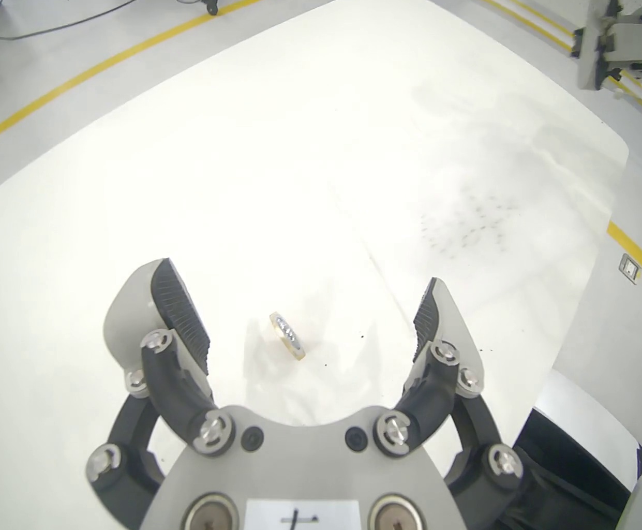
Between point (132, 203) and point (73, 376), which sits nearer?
point (73, 376)

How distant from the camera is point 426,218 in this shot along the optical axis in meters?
0.293

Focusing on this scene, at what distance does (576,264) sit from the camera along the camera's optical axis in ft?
0.989

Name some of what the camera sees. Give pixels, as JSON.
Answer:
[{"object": "lock", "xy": [287, 337]}]

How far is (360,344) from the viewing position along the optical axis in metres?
0.240

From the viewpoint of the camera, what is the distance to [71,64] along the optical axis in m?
1.291

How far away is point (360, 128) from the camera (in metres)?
0.327

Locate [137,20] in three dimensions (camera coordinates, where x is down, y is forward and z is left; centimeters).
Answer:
(-166.6, 147.8, 124.2)

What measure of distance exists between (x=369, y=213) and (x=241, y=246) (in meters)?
0.147

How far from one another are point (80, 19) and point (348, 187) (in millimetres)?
2696

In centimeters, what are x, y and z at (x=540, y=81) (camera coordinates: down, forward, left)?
(-32.9, 41.9, -39.4)

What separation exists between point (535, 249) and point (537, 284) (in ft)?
0.146

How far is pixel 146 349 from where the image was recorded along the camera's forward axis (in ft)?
0.231

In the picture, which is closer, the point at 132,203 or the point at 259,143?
the point at 132,203

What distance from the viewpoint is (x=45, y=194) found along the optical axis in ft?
0.816

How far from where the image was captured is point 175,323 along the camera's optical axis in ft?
0.274

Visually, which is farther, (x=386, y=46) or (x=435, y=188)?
(x=386, y=46)

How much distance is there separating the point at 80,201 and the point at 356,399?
1.182 ft
